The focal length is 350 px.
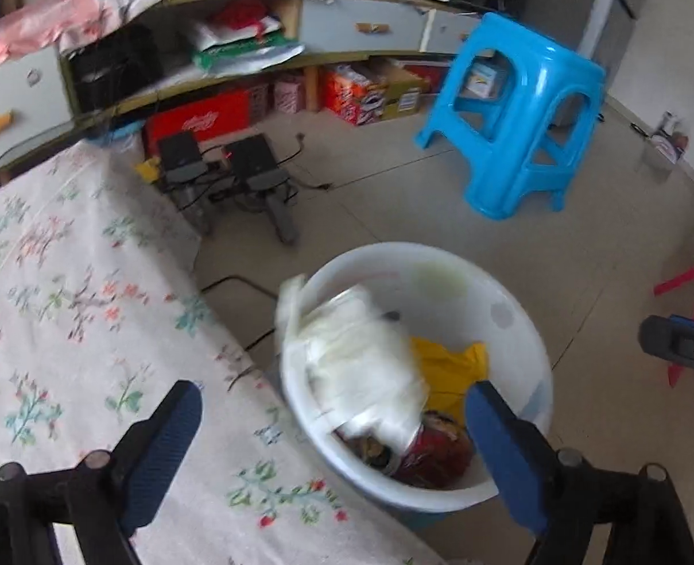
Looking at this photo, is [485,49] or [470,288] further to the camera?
[485,49]

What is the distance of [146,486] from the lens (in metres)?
0.063

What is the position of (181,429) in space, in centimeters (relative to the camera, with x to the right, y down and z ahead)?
(-4.7, 4.2, 8.7)

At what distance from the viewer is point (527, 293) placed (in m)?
0.682

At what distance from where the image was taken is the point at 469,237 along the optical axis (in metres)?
0.756

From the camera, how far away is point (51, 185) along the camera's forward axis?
0.233 meters

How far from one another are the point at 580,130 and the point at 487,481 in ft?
3.198

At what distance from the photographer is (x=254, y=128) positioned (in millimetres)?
894

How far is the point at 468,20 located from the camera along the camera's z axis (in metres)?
0.960

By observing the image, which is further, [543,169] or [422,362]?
[543,169]

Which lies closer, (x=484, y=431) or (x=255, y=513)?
(x=484, y=431)

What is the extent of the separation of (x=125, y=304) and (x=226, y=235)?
48.6 centimetres

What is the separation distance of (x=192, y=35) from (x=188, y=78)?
0.152 meters

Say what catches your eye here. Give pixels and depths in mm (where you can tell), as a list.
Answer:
- floral-cloth table (29, 332): 157 mm
- red printed packet (437, 453): 191 mm
- yellow wrapper (451, 366): 263 mm
- blue plastic stool (517, 119): 659 mm
- white bin (517, 309): 251 mm
- crumpled white wad (362, 361)

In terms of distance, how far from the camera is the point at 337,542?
129 mm

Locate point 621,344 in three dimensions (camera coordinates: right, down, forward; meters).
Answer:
(0.662, 0.142, 0.647)

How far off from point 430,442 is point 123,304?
0.668ft

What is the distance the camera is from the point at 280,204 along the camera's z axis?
2.077ft
